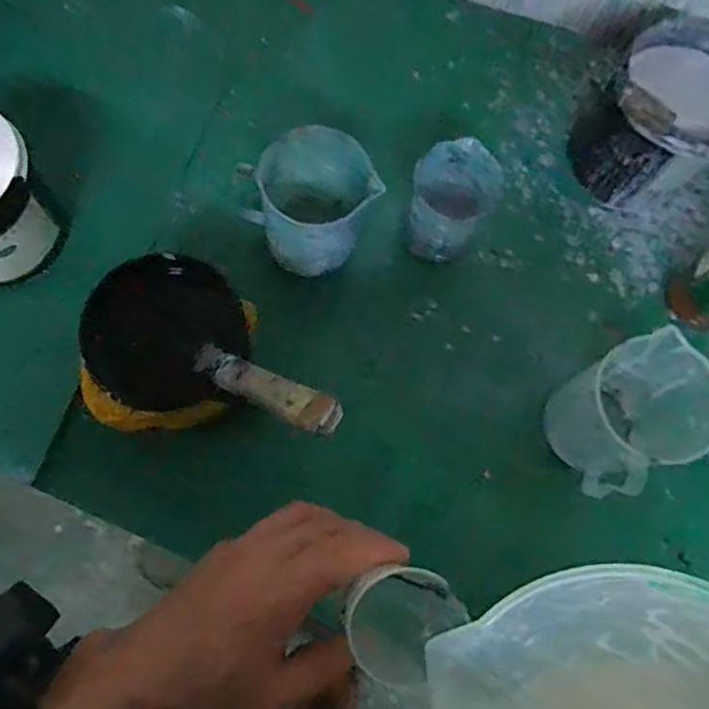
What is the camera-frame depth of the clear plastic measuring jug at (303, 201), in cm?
56.9
